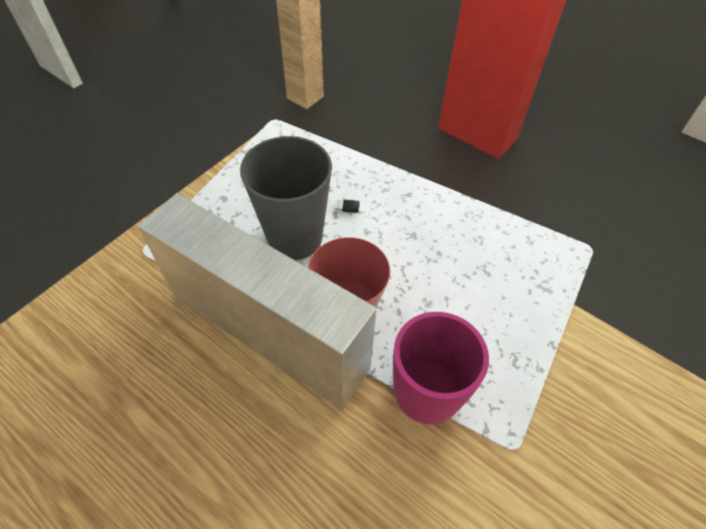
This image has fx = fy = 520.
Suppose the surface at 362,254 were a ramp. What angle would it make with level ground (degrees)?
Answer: 80
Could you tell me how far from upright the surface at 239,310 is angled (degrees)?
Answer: 0
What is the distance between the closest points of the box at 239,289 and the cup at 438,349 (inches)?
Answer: 0.8
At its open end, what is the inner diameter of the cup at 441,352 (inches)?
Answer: 2.7
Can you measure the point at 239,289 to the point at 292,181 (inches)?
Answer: 7.7
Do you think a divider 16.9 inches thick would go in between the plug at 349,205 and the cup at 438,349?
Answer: No.
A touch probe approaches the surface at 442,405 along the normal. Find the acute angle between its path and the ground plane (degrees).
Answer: 3
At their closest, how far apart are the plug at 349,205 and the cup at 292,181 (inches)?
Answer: 1.1
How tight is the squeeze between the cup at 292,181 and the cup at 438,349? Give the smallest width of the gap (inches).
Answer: 5.9
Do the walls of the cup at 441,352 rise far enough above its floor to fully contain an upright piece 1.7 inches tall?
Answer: Yes.
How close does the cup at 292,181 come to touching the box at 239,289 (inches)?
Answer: 1.7
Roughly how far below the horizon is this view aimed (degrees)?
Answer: 55
